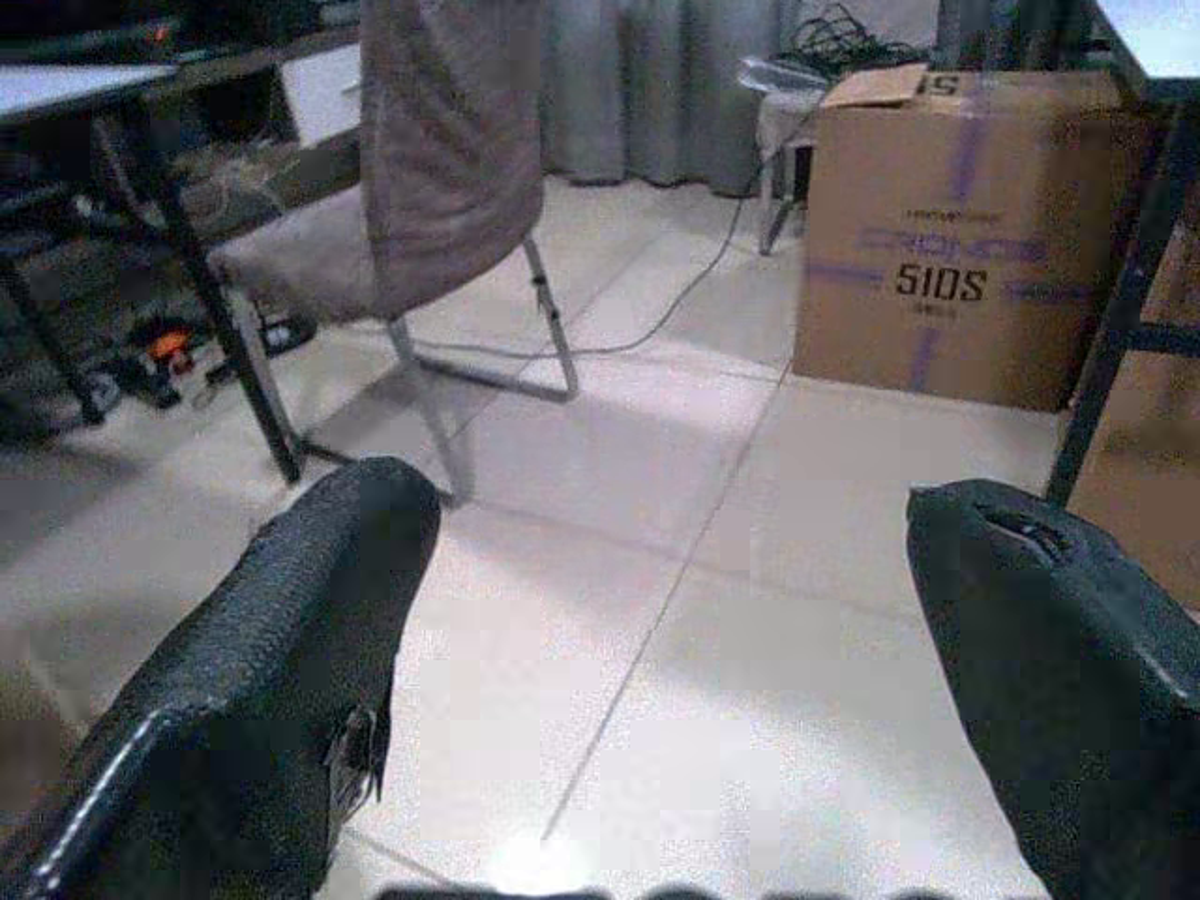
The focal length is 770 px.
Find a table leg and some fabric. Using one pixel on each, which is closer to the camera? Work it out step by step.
Table leg: pixel (265, 398), depth: about 133.4 cm
Fabric: pixel (1069, 655), depth: about 7.0 cm
Compare the depths: 7.0 < 133.4
Closer: fabric
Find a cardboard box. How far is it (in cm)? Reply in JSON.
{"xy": [972, 197], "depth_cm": 123.2}
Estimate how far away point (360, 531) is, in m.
0.077
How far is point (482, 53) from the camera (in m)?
0.982
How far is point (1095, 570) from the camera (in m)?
0.072
